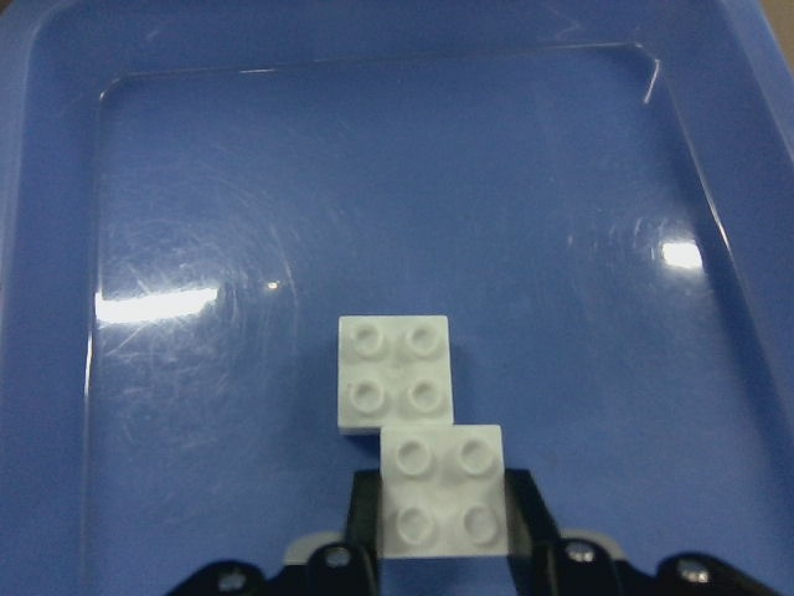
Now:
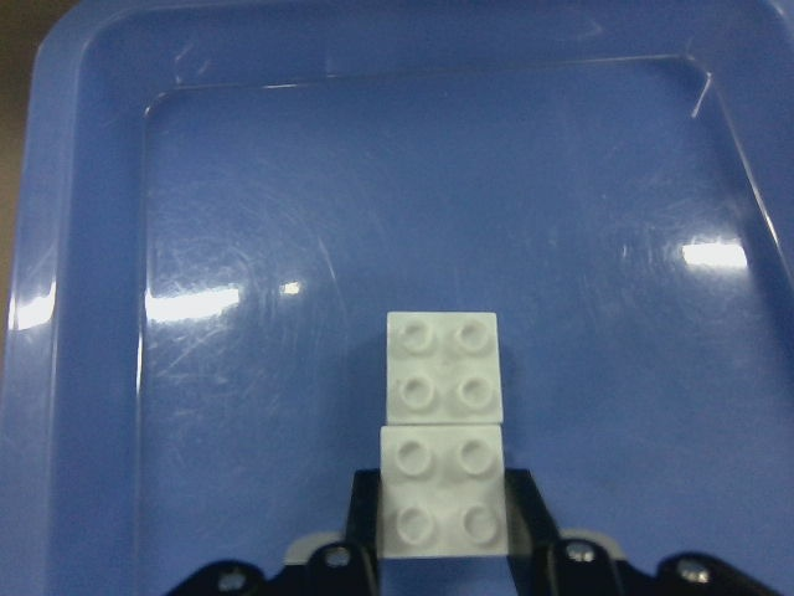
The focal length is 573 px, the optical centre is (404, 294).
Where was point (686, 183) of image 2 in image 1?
[634, 168]
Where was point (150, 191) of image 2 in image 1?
[104, 175]
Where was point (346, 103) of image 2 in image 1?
[301, 89]
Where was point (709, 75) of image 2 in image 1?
[657, 62]
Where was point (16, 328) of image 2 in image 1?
out of view
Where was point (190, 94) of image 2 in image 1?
[145, 80]
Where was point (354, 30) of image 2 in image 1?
[307, 16]
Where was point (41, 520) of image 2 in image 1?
out of view
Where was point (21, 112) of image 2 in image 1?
out of view
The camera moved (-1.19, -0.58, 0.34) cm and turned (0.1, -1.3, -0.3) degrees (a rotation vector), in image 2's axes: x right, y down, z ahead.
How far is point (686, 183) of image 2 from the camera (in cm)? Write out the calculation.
Match in image 1: (634, 168)
Lens distortion: small
With the camera's turn undone = (634, 168) rotated by (-0.1, 1.3, 0.3) degrees = (650, 169)
Shift in x = 650 - 686 = -36 px
Pixels from centre = 650 - 404 = 246 px
Depth = (focal length * move right - pixels from centre * move ahead) / shift = (573 * (-1.19) - 246 * 0.34) / (-36) = (-681.87 - 83.64) / (-36) = -765.51 / (-36) = 21.3 cm
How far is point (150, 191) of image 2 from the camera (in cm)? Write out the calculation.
Match in image 1: (104, 175)
Lens distortion: small
With the camera's turn undone = (104, 175) rotated by (-0.1, 1.3, 0.3) degrees = (121, 176)
Shift in x = 121 - 150 = -29 px
Pixels from centre = 121 - 404 = -283 px
Depth = (focal length * move right - pixels from centre * move ahead) / shift = (573 * (-1.19) - (-283) * 0.34) / (-29) = (-681.87 - (-96.22)) / (-29) = -585.65 / (-29) = 20.2 cm
